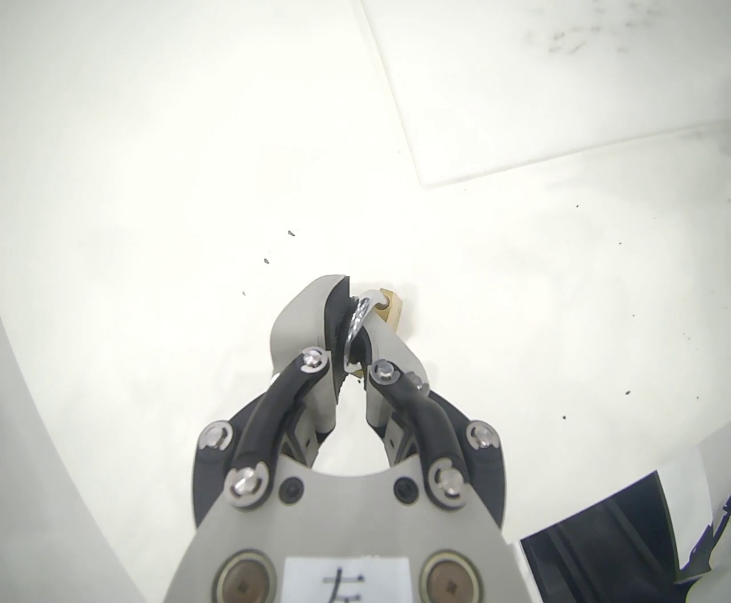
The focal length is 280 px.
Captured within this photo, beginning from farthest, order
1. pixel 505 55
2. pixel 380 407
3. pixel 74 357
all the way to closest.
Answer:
pixel 74 357 > pixel 505 55 > pixel 380 407

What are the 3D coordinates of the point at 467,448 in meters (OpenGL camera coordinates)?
(0.029, -0.038, -0.070)

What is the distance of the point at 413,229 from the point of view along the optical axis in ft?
0.549

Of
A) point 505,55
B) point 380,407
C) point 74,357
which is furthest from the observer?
point 74,357

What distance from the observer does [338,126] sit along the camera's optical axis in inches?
6.41

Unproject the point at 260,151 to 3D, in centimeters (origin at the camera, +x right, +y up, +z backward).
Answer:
(-5.8, 9.3, -16.5)

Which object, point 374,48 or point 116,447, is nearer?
point 374,48

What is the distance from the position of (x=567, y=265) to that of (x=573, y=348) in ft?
0.178

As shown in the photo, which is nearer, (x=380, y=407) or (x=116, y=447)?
(x=380, y=407)

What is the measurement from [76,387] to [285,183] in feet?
0.668

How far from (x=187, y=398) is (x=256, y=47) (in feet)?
0.749

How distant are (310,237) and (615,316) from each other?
205mm

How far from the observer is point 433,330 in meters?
0.172

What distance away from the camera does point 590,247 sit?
16.7 cm

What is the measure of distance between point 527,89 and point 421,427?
207 millimetres

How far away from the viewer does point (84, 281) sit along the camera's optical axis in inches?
6.82

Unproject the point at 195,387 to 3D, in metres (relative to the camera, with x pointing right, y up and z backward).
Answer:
(-0.106, -0.057, -0.178)

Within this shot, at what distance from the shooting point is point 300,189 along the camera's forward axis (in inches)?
6.55

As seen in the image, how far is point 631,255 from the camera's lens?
16.7 centimetres

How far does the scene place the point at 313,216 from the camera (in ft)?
0.550

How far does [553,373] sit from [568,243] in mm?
84

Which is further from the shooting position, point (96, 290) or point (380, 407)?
point (96, 290)

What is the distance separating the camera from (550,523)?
182mm
